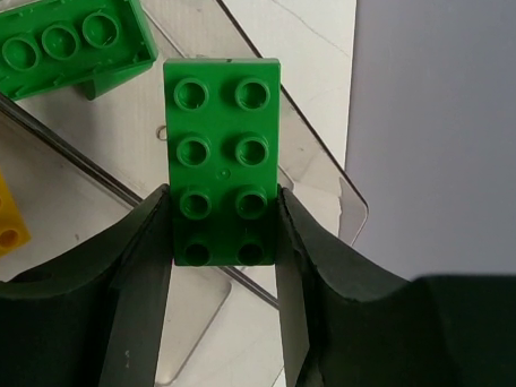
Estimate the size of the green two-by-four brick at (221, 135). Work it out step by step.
Physical span: about 6.4 cm
Edges: (221, 59), (221, 266)
Apparent span = 266 - 59 = 207 px
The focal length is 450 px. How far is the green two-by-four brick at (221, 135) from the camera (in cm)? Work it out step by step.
Depth = focal length * physical span / apparent span = 450 * 6.4 / 207 = 13.9 cm
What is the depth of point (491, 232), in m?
0.28
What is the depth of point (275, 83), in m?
0.12
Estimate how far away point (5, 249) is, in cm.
16.7
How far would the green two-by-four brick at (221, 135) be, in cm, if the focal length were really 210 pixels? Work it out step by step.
Depth = focal length * physical span / apparent span = 210 * 6.4 / 207 = 6.5 cm
